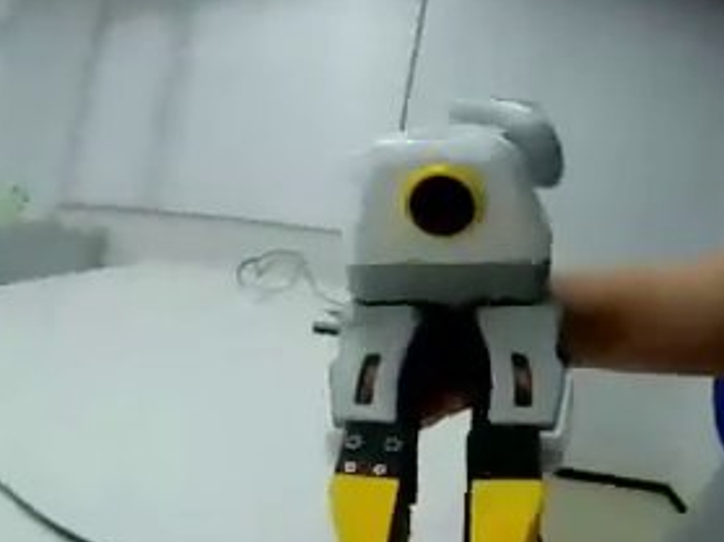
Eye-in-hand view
depth from camera for the spot at (x=707, y=242) 2.14 meters
Estimate how far the spot at (x=234, y=136) lies from the spot at (x=707, y=242) in the physical scene. 2.22 meters
Can you tell how far the spot at (x=138, y=58) is from the camera? 2.61 meters
Estimate the true distance between the spot at (x=125, y=271) and the spot at (x=138, y=58). 1.51 meters
